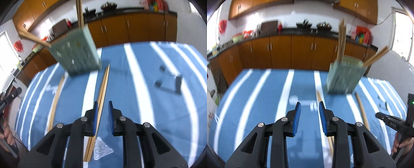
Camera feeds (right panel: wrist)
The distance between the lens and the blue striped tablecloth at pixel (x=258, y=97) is 10 inches.
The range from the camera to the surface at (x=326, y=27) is 47 inches.
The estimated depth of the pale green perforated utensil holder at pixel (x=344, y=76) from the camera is 10 inches.
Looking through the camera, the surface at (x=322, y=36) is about 45 inches away.
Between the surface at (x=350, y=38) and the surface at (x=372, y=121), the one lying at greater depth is the surface at (x=350, y=38).
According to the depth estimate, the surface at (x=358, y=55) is 55 inches from the camera.
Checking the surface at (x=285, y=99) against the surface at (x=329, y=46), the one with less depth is the surface at (x=285, y=99).
